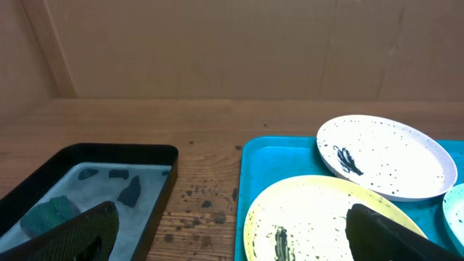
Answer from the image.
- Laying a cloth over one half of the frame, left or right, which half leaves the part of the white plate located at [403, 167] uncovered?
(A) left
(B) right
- A
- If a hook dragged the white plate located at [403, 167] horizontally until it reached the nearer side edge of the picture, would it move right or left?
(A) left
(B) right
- B
